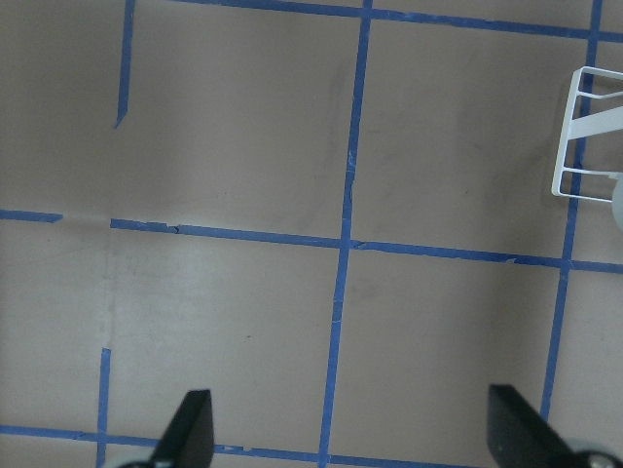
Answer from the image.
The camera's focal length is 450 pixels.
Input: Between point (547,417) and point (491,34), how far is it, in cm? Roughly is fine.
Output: 42 centimeters
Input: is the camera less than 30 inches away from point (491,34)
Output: Yes
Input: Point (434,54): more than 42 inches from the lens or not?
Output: No
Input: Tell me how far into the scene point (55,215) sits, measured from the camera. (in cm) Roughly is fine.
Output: 48 centimeters
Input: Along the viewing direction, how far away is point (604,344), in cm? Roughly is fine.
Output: 49 centimeters
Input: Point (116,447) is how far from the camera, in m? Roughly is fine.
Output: 0.50 meters
